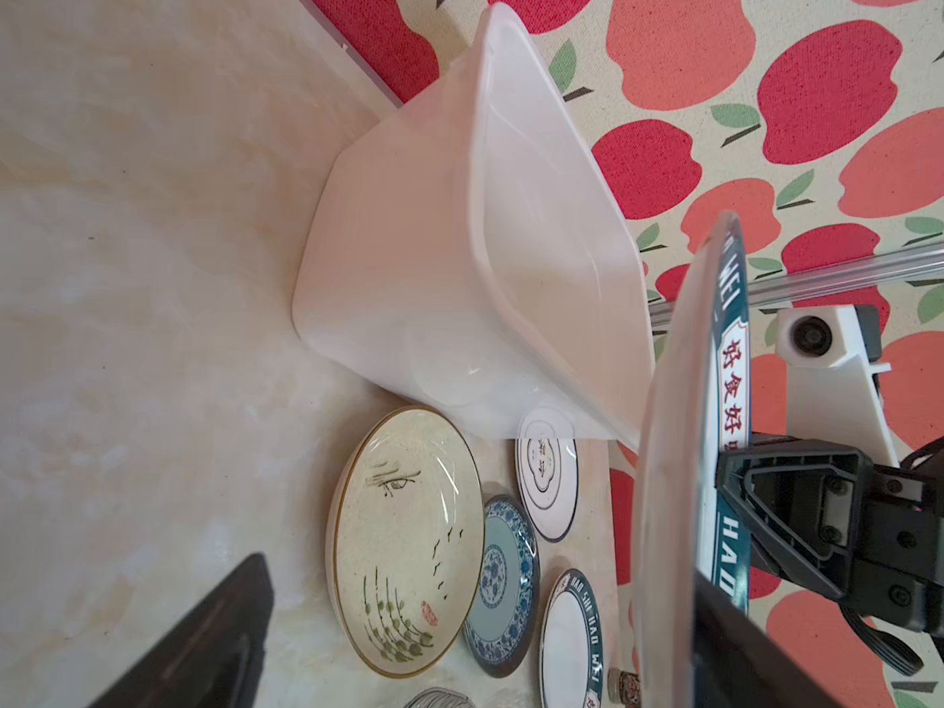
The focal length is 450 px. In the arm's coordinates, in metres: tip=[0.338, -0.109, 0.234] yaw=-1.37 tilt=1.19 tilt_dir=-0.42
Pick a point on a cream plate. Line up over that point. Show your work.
Cream plate: pixel (403, 530)
Spot straight below the gripper: (81, 542)
Error right in the image ~ 0.215 m
Error up in the image ~ 0.000 m
Image right, in the arm's axes = (cos(yaw), sin(yaw)) = (cos(-1.37), sin(-1.37)) = (0.199, -0.980)
Image up, in the arm's axes = (-sin(yaw), cos(yaw)) = (0.980, 0.199)
Move = error right * image right + error up * image up = 0.215 * (0.199, -0.980) + 0.000 * (0.980, 0.199) = (0.043, -0.211) m
Target = tip + move = (0.338, -0.109) + (0.043, -0.211) = (0.381, -0.320) m
Distance to move = sqrt(0.043**2 + (-0.211)**2) = 0.215 m
Lined up before moving (within 0.02 m)? 0.215 >= 0.02, so no
